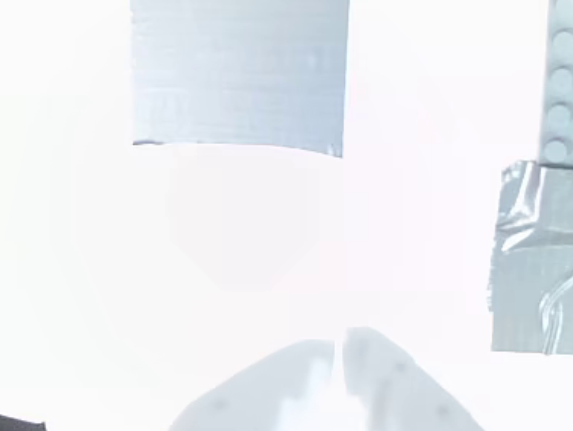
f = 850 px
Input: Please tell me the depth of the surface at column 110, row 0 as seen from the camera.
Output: 18.8 centimetres
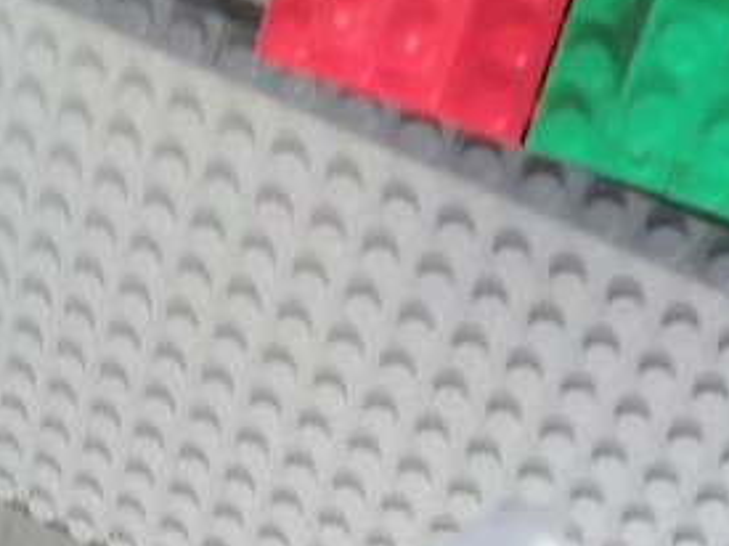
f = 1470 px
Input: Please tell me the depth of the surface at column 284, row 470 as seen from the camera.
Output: 21.6 centimetres
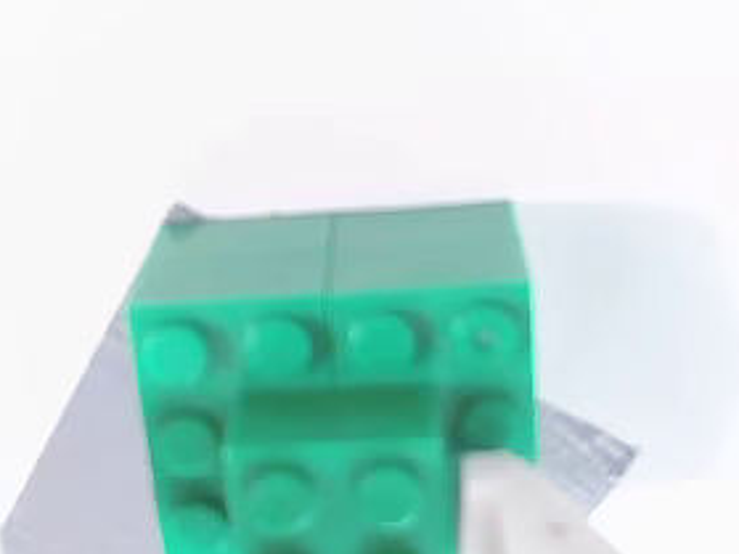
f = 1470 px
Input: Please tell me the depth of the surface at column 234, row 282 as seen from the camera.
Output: 11.6 centimetres
